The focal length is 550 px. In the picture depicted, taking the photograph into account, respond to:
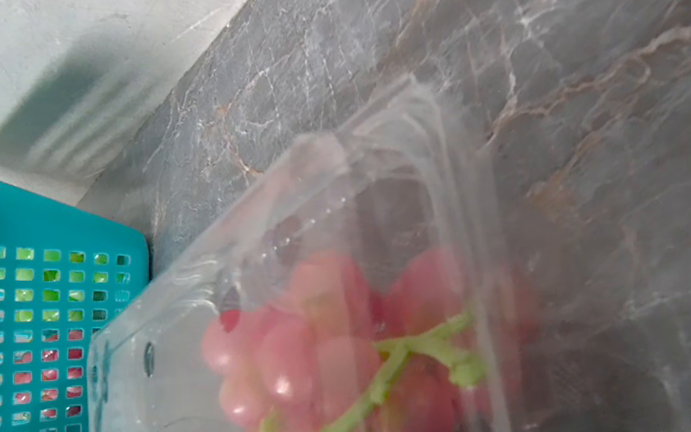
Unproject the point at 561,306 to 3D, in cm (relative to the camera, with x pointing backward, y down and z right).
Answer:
(-13.1, 2.1, 5.4)

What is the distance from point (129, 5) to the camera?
33.3 cm

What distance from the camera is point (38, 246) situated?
1.068 feet

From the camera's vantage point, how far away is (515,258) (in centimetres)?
14.3

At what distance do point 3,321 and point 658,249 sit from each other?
12.48 inches

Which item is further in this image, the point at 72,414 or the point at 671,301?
the point at 72,414

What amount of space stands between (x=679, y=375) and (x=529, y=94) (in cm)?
7.5

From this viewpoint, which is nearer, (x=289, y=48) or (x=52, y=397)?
(x=289, y=48)

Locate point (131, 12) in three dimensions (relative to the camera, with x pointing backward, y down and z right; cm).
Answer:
(-33.8, -10.2, -11.7)

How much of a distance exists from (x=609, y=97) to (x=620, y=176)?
18 mm

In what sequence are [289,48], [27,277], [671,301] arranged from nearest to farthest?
[671,301] → [289,48] → [27,277]

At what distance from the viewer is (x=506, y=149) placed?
15.0cm

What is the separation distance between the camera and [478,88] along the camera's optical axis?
0.529 ft

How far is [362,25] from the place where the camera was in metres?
0.211

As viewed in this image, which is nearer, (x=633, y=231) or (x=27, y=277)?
(x=633, y=231)

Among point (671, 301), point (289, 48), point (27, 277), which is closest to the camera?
point (671, 301)

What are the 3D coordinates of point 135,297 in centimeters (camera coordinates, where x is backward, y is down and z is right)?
(-36.0, 5.0, -13.1)

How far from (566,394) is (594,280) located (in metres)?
0.027

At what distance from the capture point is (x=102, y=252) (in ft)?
1.153

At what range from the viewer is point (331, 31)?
0.227 meters

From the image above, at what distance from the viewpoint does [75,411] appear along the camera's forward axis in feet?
1.090

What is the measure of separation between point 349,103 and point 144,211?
0.234 m
